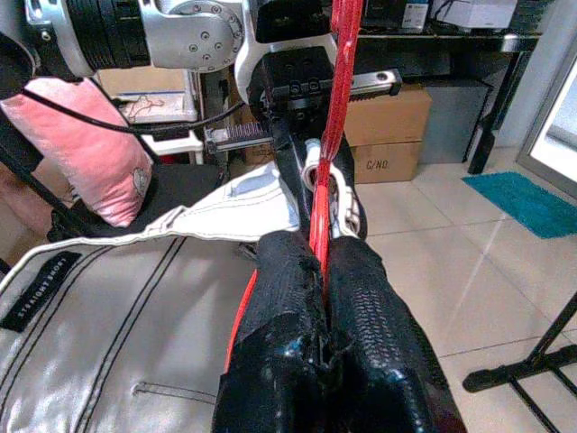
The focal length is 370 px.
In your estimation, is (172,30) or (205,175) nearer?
(172,30)

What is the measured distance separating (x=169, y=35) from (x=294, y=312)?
9.53 inches

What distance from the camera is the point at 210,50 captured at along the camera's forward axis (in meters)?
0.255

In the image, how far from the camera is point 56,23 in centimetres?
23.2

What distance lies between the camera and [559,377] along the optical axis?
958mm

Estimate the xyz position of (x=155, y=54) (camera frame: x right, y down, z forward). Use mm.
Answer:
(-92, -111, 253)

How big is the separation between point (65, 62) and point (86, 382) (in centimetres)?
20.9

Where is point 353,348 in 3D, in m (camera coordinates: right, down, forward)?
(0.011, 0.022, 0.059)

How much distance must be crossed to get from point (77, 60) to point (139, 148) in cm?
79.9

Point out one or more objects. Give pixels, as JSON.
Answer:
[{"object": "red bar", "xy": [335, 136]}]

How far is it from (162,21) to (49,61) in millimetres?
85

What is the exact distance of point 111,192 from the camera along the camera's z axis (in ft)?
3.063

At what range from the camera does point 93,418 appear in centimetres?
20.7

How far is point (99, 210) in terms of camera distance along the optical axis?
942mm

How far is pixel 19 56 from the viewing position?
0.230 meters

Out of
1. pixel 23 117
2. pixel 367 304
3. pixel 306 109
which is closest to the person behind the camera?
pixel 367 304

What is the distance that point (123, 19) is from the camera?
0.771 feet
